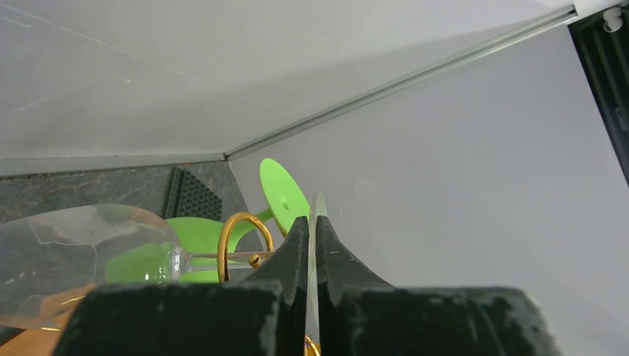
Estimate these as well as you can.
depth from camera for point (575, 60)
Around 76.4 cm

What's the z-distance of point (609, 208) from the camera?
Around 78.2 cm

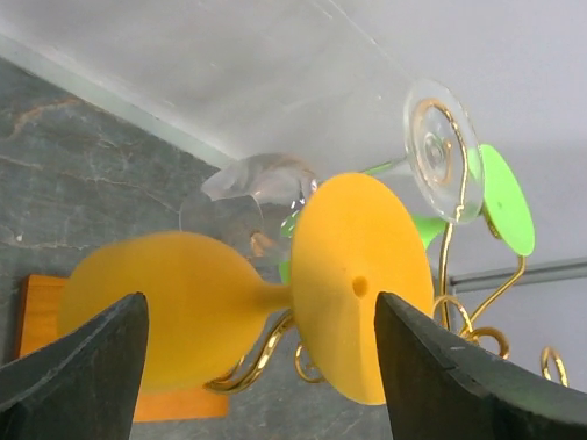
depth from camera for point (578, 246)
Around 83.4 cm

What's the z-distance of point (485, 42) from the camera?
Around 44.2 cm

